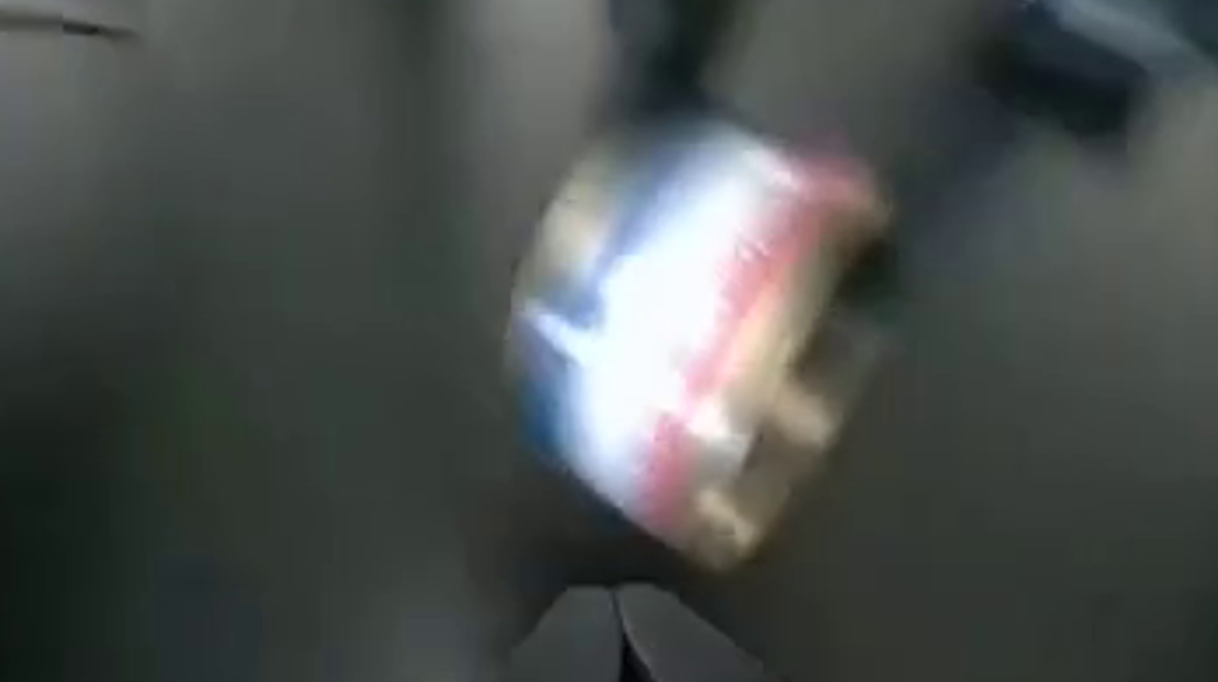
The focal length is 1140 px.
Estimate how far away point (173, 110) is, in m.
0.37
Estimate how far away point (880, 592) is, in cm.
29.0
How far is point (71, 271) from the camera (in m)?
0.33
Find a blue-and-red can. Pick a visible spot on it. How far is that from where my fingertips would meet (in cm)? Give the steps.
Where the fingertips would meet: at (623, 645), depth ≈ 11.0 cm
Blue-and-red can: at (694, 351), depth ≈ 20.9 cm
Forward = object depth - fingertip depth = 20.9 - 11.0 = 9.9 cm
Right of the fingertips ≈ 2.2 cm
Down from the fingertips ≈ -3.7 cm
Distance = sqrt(forward^2 + right^2 + down^2) = sqrt(9.9^2 + 2.2^2 + (-3.7)^2) = 10.8 cm
